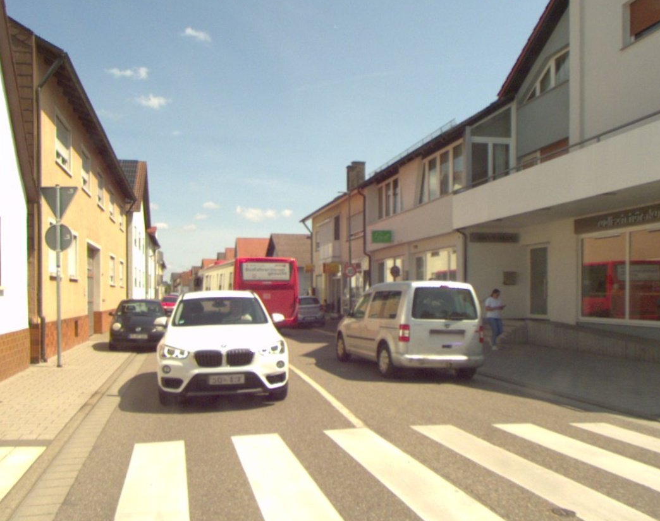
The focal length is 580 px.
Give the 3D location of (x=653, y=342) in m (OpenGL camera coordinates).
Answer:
(7.37, -1.94, -13.94)

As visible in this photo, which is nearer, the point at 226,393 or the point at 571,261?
the point at 226,393

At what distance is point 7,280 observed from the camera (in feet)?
32.4

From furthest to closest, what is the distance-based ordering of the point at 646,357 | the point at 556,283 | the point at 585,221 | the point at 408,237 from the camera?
the point at 408,237 > the point at 556,283 > the point at 585,221 > the point at 646,357

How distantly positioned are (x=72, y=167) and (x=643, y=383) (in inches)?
591

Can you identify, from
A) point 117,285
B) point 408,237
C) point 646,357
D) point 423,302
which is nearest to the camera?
point 423,302

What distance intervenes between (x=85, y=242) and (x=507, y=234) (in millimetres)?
13571

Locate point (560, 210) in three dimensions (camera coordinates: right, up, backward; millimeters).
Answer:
(5366, 1125, -14362)

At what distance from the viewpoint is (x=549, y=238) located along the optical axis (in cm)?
1774

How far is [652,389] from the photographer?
9930 millimetres

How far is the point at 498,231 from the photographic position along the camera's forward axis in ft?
62.7

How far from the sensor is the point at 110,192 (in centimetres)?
2419

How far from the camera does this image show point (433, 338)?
9556mm

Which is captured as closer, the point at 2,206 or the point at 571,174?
the point at 2,206

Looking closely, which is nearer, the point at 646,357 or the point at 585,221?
the point at 646,357

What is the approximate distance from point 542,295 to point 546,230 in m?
2.53

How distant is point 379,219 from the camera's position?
2761 cm

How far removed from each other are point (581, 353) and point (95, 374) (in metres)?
11.5

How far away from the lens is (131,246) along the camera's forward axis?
1390 inches

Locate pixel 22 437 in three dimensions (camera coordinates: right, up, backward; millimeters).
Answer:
(-3614, -2079, -6293)

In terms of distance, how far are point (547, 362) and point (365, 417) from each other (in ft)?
24.4

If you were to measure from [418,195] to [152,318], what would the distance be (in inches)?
447

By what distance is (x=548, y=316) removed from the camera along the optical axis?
1833 cm
